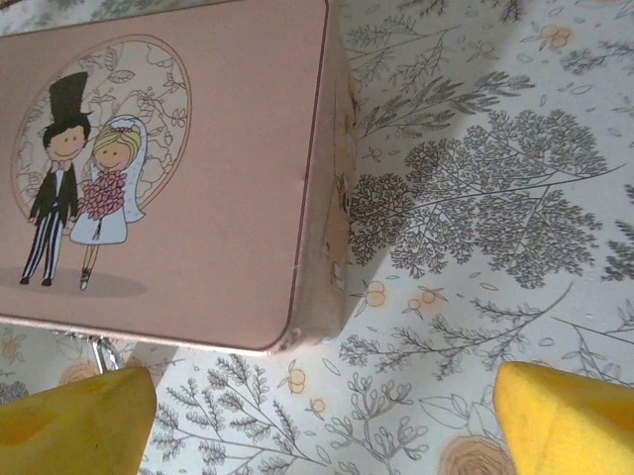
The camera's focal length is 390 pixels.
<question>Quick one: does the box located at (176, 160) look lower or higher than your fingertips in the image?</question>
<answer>higher</answer>
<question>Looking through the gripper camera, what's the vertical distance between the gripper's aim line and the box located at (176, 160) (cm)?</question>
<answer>2.6 up</answer>
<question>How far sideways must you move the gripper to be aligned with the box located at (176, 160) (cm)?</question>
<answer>7.0 to the left</answer>
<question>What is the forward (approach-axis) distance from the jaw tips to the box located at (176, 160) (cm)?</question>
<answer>11.6</answer>
